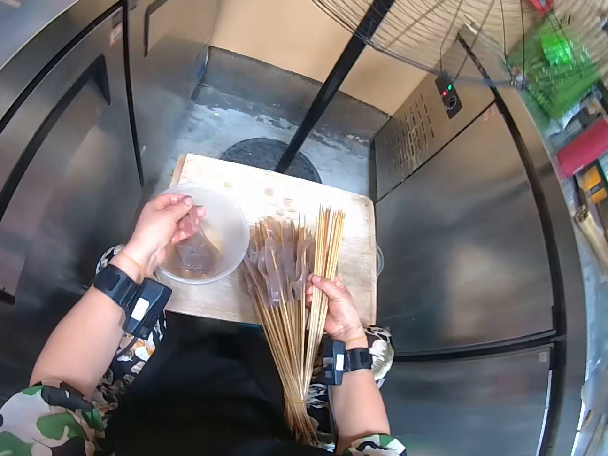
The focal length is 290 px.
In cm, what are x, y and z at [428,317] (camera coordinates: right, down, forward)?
(32.9, 22.8, 67.8)

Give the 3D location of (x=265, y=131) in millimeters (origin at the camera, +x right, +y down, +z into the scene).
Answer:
(-159, -417, 1191)

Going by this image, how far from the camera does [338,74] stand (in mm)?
578

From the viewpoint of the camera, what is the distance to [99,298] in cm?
25.1

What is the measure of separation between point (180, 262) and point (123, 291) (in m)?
0.22

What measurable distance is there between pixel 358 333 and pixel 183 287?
0.32m

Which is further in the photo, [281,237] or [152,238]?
[281,237]

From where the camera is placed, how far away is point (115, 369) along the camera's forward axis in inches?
12.27

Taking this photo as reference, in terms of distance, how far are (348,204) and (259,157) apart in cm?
48.4

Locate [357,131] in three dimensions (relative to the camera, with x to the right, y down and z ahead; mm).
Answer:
(268, -460, 1324)

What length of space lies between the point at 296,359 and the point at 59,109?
48.7 centimetres

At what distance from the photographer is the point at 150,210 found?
0.35 meters

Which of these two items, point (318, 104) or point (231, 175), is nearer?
point (231, 175)

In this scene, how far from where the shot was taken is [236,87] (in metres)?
1.10

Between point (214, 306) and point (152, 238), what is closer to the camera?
point (152, 238)

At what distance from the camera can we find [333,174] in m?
1.25

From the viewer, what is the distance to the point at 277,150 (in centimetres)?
110.2

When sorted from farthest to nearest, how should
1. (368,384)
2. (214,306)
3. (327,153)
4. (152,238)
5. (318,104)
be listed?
(327,153)
(318,104)
(214,306)
(368,384)
(152,238)

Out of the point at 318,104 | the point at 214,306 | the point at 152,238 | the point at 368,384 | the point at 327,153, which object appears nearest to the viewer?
the point at 152,238

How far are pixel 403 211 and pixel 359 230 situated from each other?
13.73 inches

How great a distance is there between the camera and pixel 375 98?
1111 mm

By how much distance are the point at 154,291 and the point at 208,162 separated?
38.4 cm

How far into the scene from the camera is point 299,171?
3.700 feet
